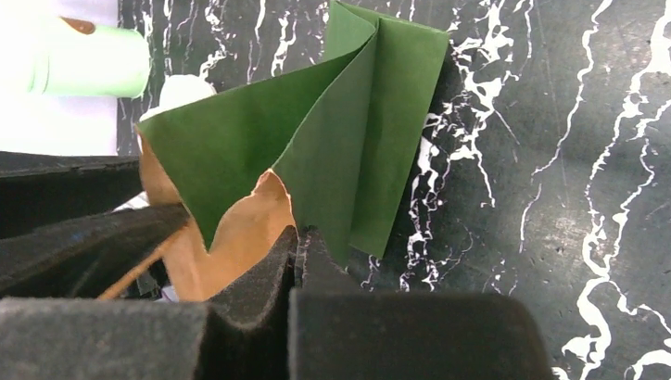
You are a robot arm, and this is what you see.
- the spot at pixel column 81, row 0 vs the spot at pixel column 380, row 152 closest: spot at pixel column 380, row 152
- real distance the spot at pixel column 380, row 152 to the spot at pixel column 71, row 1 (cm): 59
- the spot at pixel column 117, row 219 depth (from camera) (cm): 15
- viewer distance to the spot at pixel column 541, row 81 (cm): 28
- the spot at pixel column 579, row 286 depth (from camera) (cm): 29
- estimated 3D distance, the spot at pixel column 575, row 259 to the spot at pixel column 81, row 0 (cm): 75
